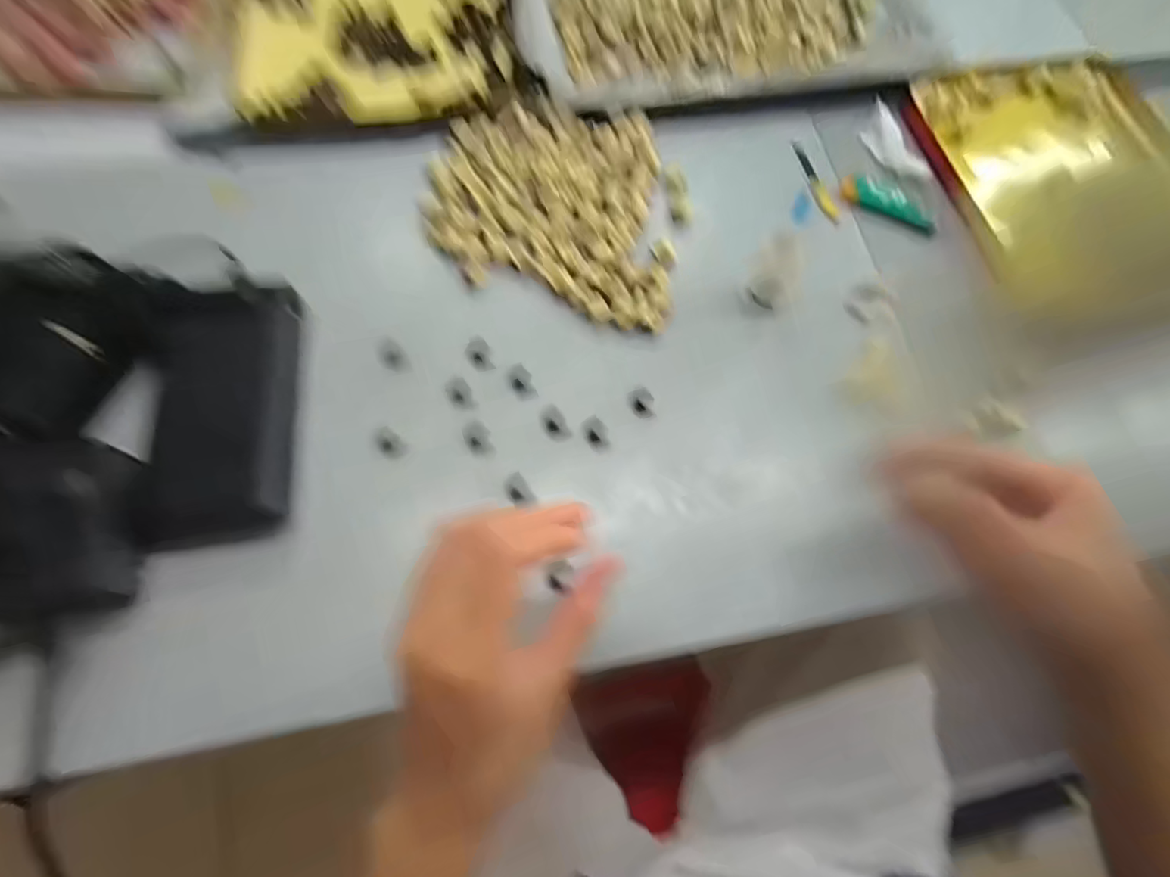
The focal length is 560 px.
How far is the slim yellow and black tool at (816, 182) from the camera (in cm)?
44.4
